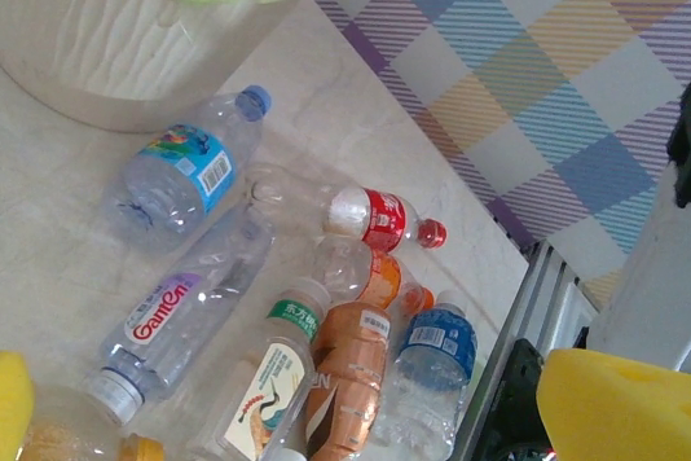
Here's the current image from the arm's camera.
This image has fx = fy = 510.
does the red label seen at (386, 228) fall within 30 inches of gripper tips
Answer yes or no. Yes.
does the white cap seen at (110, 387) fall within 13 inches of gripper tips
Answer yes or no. Yes.
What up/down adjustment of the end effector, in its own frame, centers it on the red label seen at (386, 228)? 6.8 inches down.
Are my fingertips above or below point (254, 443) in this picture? Above.
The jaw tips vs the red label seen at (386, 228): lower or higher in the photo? Lower.
